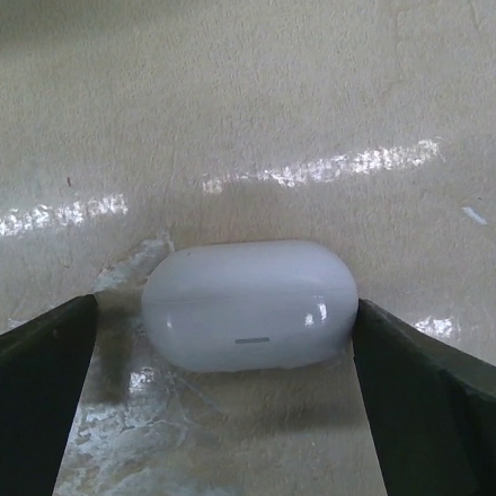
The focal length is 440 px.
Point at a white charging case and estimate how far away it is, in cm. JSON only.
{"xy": [253, 304], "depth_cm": 12.7}
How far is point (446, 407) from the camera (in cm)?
7.9
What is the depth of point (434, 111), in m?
0.149
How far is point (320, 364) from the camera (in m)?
0.153
